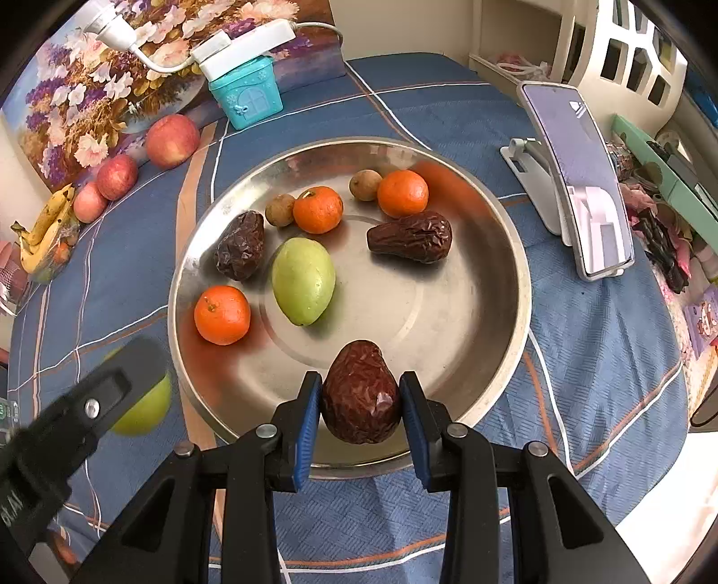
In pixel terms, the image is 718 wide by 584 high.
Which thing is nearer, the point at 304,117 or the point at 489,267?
the point at 489,267

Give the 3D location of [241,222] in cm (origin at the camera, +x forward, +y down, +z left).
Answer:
(18.6, -6.4, 8.7)

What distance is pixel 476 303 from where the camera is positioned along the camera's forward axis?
16.2cm

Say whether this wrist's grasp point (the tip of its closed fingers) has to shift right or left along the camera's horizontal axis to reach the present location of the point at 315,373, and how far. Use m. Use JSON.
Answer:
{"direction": "left", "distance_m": 0.019}

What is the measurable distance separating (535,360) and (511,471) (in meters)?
0.106

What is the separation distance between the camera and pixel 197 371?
0.485 feet

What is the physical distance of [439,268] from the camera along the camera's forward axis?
176mm

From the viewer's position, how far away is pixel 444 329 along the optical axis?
0.162 m

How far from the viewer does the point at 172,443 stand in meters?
0.155

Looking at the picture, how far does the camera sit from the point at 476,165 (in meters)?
0.206

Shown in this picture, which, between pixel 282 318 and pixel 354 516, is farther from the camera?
pixel 282 318

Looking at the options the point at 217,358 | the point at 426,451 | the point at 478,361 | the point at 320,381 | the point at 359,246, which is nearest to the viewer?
the point at 426,451

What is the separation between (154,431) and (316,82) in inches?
18.39

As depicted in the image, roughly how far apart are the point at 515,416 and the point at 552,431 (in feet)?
0.105

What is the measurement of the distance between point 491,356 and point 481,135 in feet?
0.751

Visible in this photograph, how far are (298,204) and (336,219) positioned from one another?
0.029m

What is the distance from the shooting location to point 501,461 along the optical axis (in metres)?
0.067

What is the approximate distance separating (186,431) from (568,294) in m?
0.295

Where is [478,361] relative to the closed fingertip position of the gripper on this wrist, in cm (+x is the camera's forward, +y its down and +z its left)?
(1.1, -0.7, -6.6)

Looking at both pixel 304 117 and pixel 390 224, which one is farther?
pixel 304 117

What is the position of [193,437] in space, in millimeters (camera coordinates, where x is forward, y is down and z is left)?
(156, 92, 118)

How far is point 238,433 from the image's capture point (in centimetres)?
12.7

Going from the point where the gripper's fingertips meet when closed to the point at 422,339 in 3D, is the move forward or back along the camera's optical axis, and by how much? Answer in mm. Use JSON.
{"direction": "forward", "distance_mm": 33}

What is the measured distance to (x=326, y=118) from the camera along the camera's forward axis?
253 millimetres

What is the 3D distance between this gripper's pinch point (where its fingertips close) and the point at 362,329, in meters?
0.047

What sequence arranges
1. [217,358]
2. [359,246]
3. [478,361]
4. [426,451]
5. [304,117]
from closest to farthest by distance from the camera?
[426,451], [478,361], [217,358], [359,246], [304,117]

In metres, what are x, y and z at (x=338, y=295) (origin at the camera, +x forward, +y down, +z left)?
(0.180, -0.009, 0.013)
